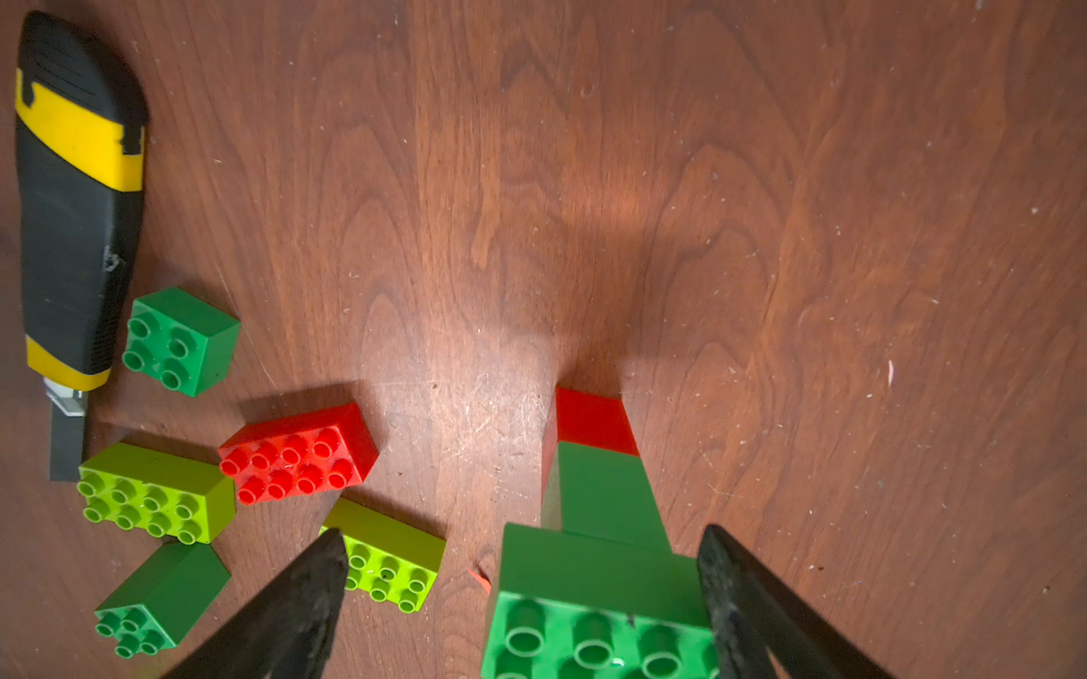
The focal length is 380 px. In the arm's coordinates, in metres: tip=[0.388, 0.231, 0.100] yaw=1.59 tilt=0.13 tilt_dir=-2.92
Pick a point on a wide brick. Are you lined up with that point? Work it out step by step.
Wide brick: at (594, 594)
Where the gripper would land: (527, 549)
Gap right in the picture ≈ 0.016 m
Gap up in the picture ≈ -0.003 m
Picture right, in the arm's axes = (cos(yaw), sin(yaw)) = (cos(1.59), sin(1.59)) = (-0.019, 1.000)
Picture up, in the arm's axes = (-sin(yaw), cos(yaw)) = (-1.000, -0.019)
Move = gap right × picture right + gap up × picture up = 0.016 × (-0.019, 1.000) + (-0.003) × (-1.000, -0.019) = (0.003, 0.016) m
New position = tip + move = (0.388, 0.231) + (0.003, 0.016) = (0.391, 0.247) m
Distance to move = √(0.003² + 0.016²) = 0.016 m
Lined up (within 0.02 m)? 0.016 < 0.02, so yes
